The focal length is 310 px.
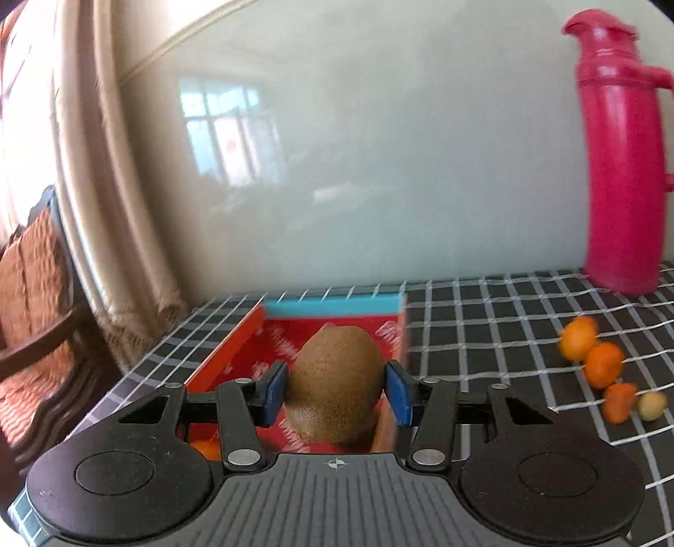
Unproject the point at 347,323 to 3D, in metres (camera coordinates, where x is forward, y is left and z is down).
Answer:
(0.341, -0.012, 0.036)

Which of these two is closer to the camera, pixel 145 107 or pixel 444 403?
pixel 444 403

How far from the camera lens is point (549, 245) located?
39.5 cm

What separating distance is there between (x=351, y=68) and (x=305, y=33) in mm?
102

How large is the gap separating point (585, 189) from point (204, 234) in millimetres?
663

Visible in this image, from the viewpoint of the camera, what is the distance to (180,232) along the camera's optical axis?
0.582 meters

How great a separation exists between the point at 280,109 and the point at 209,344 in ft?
1.218

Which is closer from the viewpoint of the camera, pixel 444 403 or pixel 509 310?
pixel 444 403

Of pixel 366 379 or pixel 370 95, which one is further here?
pixel 370 95

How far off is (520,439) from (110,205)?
69.9 cm

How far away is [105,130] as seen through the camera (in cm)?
43.4

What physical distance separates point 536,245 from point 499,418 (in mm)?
429

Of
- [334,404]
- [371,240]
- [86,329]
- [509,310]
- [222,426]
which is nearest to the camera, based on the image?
[222,426]

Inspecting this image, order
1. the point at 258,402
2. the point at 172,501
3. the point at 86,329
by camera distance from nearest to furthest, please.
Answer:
the point at 172,501, the point at 258,402, the point at 86,329

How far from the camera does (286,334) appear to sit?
1.213ft

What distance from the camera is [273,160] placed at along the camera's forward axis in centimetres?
46.9

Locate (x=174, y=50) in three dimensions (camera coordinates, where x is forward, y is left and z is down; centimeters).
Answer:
(41.8, 31.7, -46.8)

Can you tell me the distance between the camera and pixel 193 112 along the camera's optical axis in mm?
467

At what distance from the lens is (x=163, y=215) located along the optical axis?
57.6 cm

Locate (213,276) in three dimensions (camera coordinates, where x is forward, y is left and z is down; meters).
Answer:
(0.600, 0.246, -0.028)

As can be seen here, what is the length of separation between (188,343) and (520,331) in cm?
44.0

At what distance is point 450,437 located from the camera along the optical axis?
0.067m

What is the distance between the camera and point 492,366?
26.7 cm
